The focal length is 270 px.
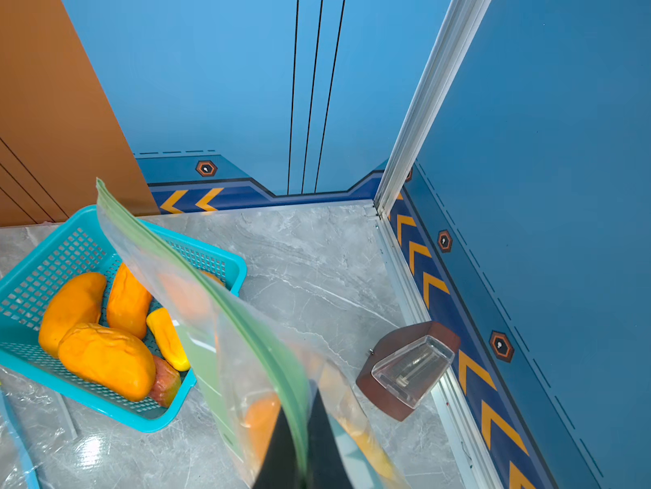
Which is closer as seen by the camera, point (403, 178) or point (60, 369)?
point (60, 369)

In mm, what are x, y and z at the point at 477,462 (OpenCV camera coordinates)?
(251, 339, 489)

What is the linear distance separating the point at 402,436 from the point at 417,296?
0.949 feet

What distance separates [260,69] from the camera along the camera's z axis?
1.521 feet

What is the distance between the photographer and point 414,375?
40.1 cm

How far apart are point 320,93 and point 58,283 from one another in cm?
58.6

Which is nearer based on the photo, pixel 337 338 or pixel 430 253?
pixel 337 338

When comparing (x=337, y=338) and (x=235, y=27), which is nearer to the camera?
(x=235, y=27)

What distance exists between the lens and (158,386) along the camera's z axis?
399 millimetres

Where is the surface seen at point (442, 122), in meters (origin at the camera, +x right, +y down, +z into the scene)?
(0.228, -0.225, 0.558)

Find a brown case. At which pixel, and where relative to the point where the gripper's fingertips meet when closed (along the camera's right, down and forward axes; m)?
(407, 367), offset (0.121, 0.113, 0.306)

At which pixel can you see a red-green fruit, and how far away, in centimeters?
(165, 382), 40.5 centimeters

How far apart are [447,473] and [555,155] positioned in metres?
0.458

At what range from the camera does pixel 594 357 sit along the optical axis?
0.352 m

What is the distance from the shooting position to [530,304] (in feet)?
1.380

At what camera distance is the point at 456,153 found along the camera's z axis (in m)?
0.530

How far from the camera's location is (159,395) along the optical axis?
15.64 inches

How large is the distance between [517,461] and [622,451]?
0.172 meters

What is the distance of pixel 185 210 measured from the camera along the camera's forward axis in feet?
2.170
